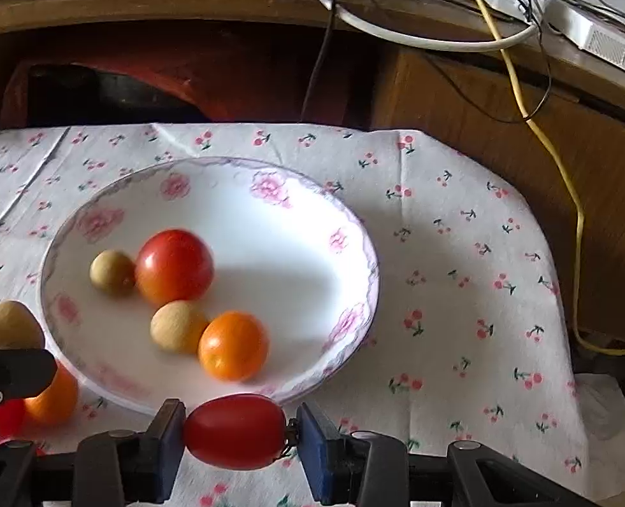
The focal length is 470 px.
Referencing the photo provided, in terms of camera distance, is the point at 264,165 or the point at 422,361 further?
the point at 264,165

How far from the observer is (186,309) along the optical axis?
0.740 feet

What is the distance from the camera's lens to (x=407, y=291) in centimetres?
29.1

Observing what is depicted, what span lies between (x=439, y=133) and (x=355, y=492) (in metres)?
0.330

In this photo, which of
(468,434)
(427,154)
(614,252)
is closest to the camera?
(468,434)

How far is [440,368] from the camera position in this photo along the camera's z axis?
0.833 feet

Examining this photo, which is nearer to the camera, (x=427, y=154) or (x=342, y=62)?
(x=427, y=154)

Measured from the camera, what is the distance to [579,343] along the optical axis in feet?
1.384

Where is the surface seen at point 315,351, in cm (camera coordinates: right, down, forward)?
(0.2, 4.9, 23.4)

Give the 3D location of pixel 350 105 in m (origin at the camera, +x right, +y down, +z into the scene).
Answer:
(0.045, -0.162, 0.506)

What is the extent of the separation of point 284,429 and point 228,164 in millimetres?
214

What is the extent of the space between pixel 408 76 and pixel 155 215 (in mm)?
216

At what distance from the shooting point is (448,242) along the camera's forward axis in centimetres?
32.3

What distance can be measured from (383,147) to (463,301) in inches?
5.27

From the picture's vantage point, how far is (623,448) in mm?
522

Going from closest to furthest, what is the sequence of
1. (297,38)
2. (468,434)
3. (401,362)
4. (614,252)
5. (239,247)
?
(468,434), (401,362), (239,247), (614,252), (297,38)

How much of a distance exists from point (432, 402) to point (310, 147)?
20.8 centimetres

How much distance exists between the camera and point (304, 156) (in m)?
0.355

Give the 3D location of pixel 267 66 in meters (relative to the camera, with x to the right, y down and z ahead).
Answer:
(-0.040, -0.189, 0.450)

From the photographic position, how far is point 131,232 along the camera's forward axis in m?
0.283

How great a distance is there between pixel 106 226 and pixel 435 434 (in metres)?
0.226

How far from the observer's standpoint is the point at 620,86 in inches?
12.87
